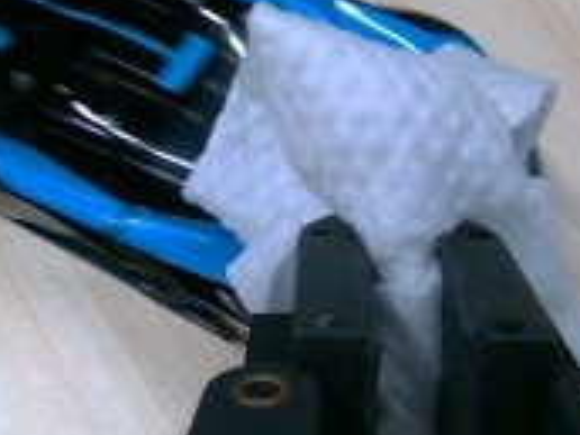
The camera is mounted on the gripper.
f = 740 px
Prompt: please estimate depth for the white wipe near column 375, row 146
[A] 129mm
[B] 183mm
[C] 90mm
Response: C

Prompt: Estimate the camera's range to point column 541, row 264.
[A] 99mm
[B] 142mm
[C] 69mm
[D] 48mm
Response: A

Prompt: Estimate the camera's range to point column 85, row 106.
[A] 81mm
[B] 135mm
Response: B

Prompt: What distance is point column 5, row 426 from the camera at?
[A] 135mm
[B] 84mm
[C] 216mm
[D] 52mm
Response: A

Prompt: Tell me how far into the scene point column 578, row 247 sits, measured from the camera.
[A] 137mm
[B] 221mm
Response: A

Prompt: Can you tell me which is farther away, point column 116, row 116 or point column 325, row 396?
[A] point column 325, row 396
[B] point column 116, row 116
Response: B

Prompt: What's the camera's distance to point column 527, row 419?
[A] 70mm
[B] 127mm
Response: A

Prompt: The white wipe near column 375, row 146 to point column 116, row 116, how far?
[A] 61mm
[B] 132mm
[C] 28mm
[D] 13mm
Response: A

